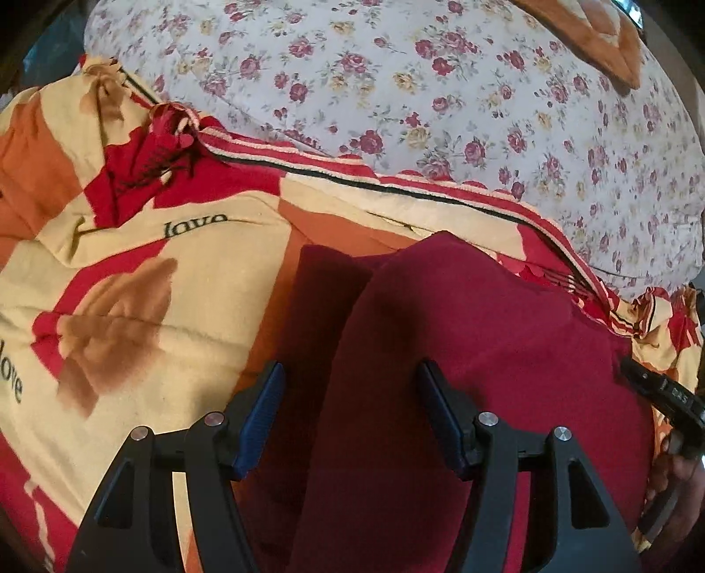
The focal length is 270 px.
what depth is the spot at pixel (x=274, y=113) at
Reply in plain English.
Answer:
Its depth is about 22.4 cm.
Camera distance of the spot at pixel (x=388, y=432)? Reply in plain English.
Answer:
9.9 cm, roughly.
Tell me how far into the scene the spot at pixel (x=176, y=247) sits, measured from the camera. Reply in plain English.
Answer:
15.4 cm or so.
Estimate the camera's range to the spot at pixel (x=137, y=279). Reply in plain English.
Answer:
The spot at pixel (x=137, y=279) sits about 13.5 cm away.
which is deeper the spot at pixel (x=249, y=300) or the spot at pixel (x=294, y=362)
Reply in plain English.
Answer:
The spot at pixel (x=249, y=300) is farther.
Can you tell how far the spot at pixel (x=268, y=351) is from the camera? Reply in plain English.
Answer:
I'd estimate 13.5 cm.
